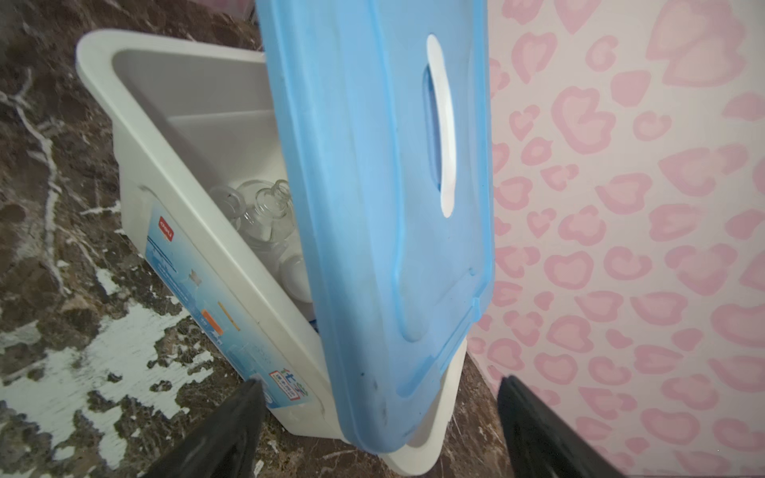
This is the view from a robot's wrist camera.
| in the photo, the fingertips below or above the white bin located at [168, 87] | below |
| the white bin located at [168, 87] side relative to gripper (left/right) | left |
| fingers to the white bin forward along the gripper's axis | 0.163 metres |
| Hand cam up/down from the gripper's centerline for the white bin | up |
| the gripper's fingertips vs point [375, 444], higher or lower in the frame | higher |
